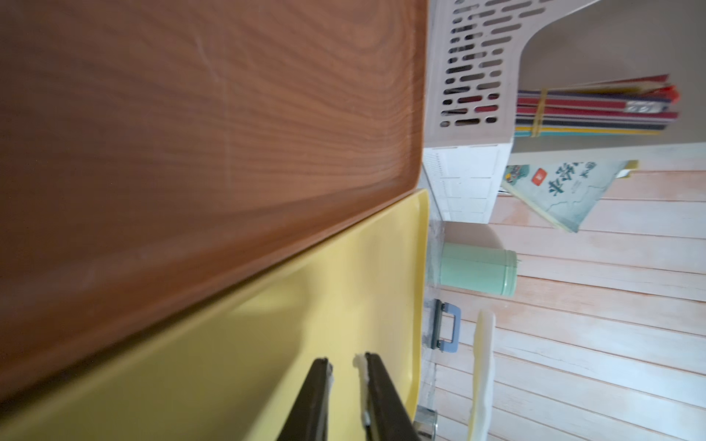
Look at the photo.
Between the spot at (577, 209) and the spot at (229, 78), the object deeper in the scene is the spot at (577, 209).
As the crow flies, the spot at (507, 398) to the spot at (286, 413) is 82 cm.
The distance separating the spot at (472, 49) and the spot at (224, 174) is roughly 31 cm.
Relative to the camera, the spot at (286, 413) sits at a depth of 10 cm.
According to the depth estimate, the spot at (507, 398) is 67 cm from the camera.
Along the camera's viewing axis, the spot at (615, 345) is 56 cm out.
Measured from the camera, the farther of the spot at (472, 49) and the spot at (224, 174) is the spot at (472, 49).
